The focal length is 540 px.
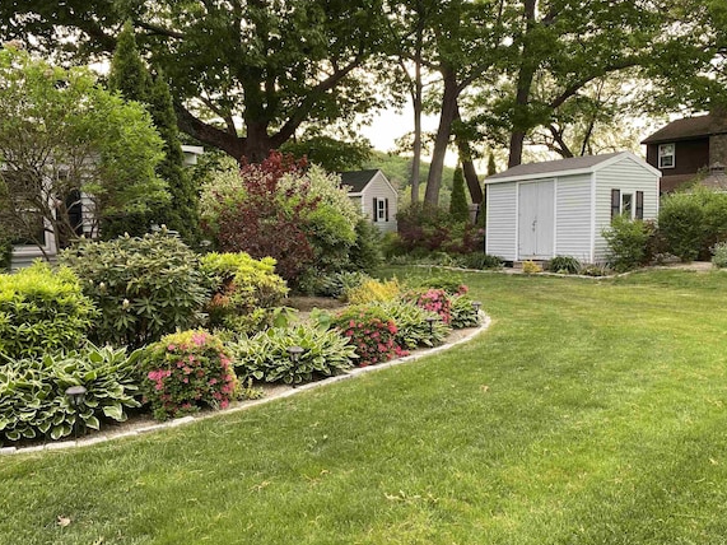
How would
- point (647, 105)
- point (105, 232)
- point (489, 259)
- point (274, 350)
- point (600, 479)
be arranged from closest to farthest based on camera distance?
point (600, 479) < point (274, 350) < point (105, 232) < point (489, 259) < point (647, 105)

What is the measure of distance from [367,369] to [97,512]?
2.91m

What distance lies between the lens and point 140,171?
22.4ft

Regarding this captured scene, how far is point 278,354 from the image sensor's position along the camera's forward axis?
16.1 feet

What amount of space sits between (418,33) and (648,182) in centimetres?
952

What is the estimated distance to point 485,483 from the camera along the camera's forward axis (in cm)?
278

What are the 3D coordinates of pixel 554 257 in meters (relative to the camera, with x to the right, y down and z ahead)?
(4.98, -0.38, 14.10)

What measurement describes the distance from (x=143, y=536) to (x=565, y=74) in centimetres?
2041

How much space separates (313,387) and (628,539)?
281 centimetres

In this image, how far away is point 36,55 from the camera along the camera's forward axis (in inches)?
641

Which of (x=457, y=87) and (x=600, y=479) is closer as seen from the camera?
(x=600, y=479)

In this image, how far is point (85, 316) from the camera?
463 cm

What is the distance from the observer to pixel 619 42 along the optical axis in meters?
17.6

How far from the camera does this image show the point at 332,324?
5.84m

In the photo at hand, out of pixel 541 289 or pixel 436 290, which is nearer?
pixel 436 290

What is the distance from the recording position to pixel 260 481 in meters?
2.84

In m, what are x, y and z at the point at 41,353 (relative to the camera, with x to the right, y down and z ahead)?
(-2.48, 0.62, 4.07)

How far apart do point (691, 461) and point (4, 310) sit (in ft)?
15.3

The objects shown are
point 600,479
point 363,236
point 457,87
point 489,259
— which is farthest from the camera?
point 457,87

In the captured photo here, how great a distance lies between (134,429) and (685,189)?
69.0 feet

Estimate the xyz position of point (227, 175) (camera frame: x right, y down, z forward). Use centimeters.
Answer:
(-267, -191, 1041)

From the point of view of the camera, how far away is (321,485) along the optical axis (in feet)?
9.13

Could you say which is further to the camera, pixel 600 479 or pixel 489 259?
pixel 489 259
